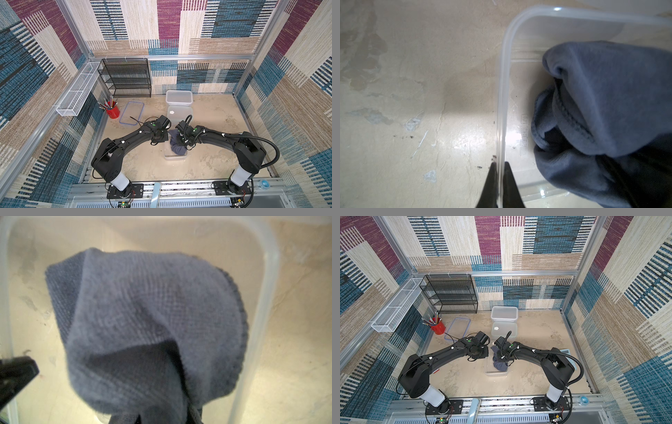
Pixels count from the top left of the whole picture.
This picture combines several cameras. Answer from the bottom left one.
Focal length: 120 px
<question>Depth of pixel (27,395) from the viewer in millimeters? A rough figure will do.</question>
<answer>Approx. 244 millimeters</answer>
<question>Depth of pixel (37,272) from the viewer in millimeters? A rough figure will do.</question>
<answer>Approx. 205 millimeters</answer>
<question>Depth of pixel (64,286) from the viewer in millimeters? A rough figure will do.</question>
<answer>Approx. 62 millimeters</answer>
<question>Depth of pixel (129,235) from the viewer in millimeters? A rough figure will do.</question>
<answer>Approx. 156 millimeters</answer>
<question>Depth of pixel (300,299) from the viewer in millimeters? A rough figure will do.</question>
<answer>Approx. 115 millimeters</answer>
